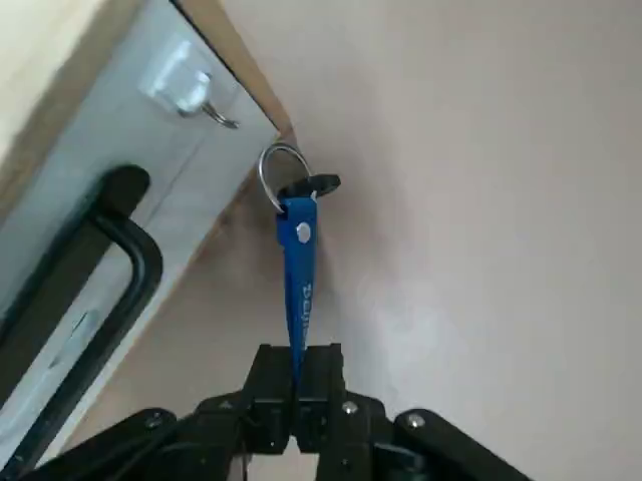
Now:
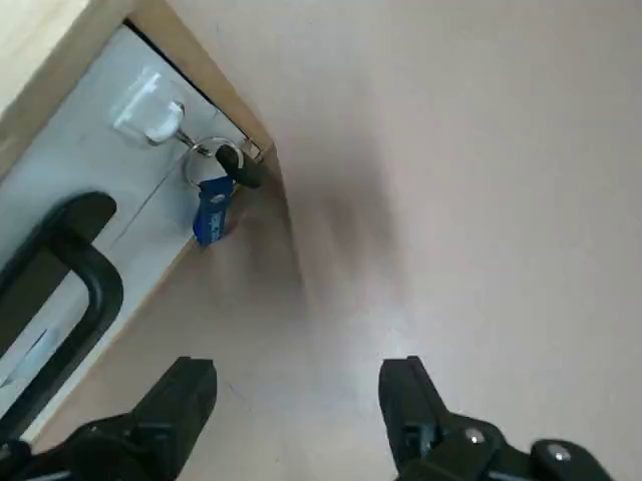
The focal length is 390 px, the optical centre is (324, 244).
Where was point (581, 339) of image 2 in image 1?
[614, 301]
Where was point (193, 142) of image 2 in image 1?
[219, 116]
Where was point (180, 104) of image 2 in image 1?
[207, 74]
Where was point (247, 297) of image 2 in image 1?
[274, 274]
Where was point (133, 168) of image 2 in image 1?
[165, 142]
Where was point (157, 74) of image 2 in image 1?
[188, 42]
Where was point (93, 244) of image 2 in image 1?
[131, 218]
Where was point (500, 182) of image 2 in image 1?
[524, 146]
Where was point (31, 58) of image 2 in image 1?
[73, 23]
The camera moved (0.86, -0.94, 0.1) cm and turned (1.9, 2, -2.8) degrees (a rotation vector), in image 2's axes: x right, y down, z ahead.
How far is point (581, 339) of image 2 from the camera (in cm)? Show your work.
Same point in image 1: (614, 301)
Lens distortion: small
Corrected for the turn = (614, 301) rotated by (-1.9, -2, 2.8) degrees = (592, 326)
Parallax in y = 326 - 339 = -13 px
Pixels from centre = 326 - 244 = 82 px
Depth = (focal length × move down - pixels from centre × move ahead) / parallax = (390 × (-0.94) - 82 × 0.1) / (-13) = (-366.6 - 8.2) / (-13) = -374.8 / (-13) = 28.8 cm
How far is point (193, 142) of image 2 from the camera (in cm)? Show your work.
Same point in image 1: (219, 116)
Lens distortion: small
Corrected for the turn = (219, 116) rotated by (-1.9, -2, 2.8) degrees = (212, 124)
Parallax in x = 212 - 193 = 19 px
Pixels from centre = 212 - 324 = -112 px
Depth = (focal length × move right - pixels from centre × move ahead) / parallax = (390 × 0.86 - (-112) × 0.1) / 19 = (335.4 - (-11.2)) / 19 = 346.6 / 19 = 18.2 cm
